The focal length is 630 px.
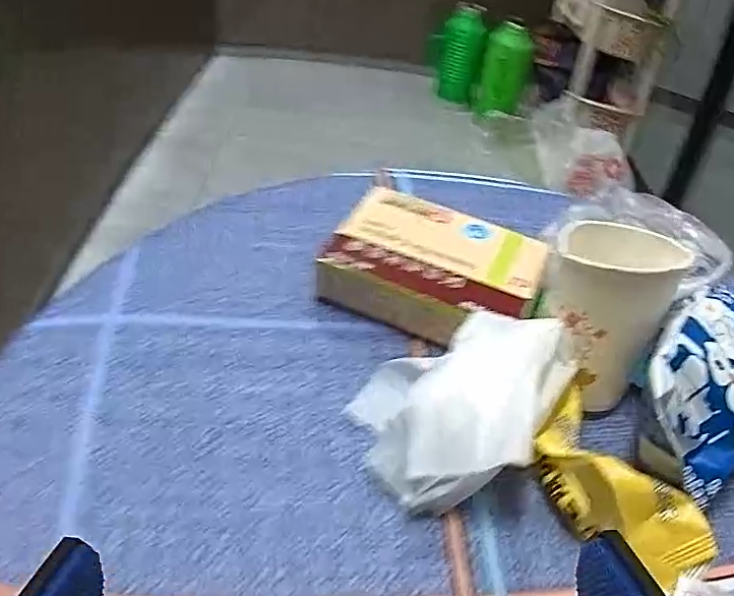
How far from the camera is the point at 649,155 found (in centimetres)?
164.1

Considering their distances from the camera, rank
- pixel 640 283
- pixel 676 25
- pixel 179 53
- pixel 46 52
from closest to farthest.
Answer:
pixel 640 283 < pixel 46 52 < pixel 676 25 < pixel 179 53

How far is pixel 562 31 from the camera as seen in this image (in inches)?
65.71

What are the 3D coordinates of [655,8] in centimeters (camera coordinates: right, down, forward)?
(80.4, -83.7, 149.1)

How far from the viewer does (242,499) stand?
250mm

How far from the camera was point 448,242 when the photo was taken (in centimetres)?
33.7

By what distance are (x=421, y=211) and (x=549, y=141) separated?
135.3 cm

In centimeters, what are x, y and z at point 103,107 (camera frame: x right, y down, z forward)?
(-56.0, -42.6, 122.3)

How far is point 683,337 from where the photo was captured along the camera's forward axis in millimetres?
259

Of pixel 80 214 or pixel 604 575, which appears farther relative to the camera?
pixel 80 214

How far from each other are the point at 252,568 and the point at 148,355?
0.419ft

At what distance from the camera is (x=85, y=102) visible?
112.7 cm

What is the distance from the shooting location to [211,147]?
1.591 metres

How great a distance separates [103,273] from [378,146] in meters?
1.404

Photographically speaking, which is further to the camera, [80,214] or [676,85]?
[676,85]

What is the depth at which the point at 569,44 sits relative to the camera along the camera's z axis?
165.3 cm

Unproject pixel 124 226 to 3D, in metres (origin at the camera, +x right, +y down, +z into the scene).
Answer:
(-0.531, -0.168, 1.303)

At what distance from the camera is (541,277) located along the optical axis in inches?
12.93

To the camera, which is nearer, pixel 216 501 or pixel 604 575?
pixel 604 575

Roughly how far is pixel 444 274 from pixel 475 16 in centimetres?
169.4

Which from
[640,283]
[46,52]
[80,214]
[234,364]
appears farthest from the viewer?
[80,214]

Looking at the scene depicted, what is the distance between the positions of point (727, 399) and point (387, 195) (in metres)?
0.218

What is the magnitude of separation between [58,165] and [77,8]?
12.10 inches
